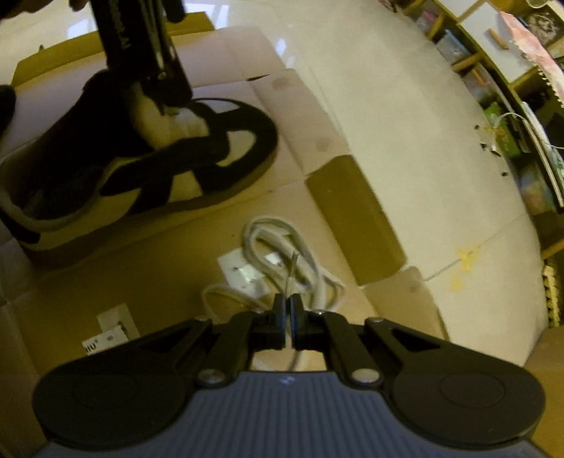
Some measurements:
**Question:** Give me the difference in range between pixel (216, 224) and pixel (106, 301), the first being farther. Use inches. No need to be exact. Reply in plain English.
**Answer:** My estimate is 2 inches.

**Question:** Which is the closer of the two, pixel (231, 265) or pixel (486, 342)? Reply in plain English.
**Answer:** Pixel (231, 265) is closer to the camera.

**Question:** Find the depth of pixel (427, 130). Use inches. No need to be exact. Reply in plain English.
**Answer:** Its depth is about 19 inches.

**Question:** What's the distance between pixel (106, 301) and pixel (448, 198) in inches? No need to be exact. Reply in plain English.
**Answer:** roughly 21 inches

